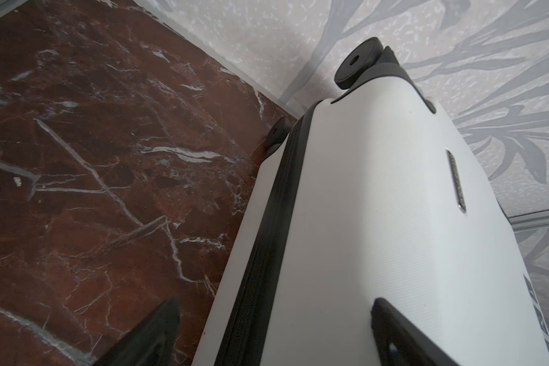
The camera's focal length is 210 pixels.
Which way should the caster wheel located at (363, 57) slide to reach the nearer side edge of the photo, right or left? Right.
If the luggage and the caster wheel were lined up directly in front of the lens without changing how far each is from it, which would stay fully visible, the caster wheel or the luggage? The luggage.
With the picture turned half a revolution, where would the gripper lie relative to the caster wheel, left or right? Right.
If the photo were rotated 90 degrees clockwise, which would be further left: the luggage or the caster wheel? The luggage.
